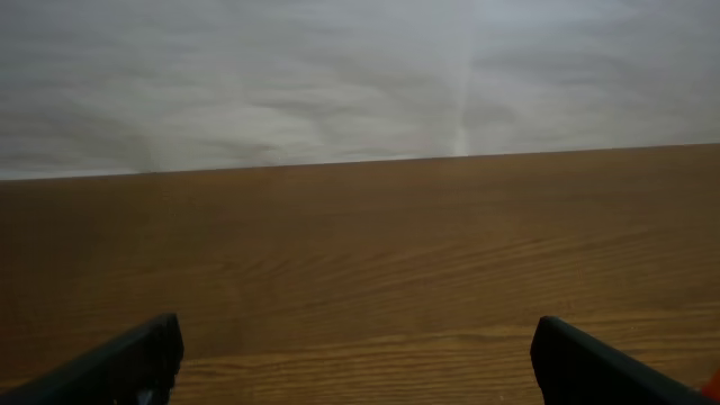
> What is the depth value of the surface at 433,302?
351 mm
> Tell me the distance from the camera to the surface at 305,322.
331 mm
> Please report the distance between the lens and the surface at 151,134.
590 mm
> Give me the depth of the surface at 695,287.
361 mm
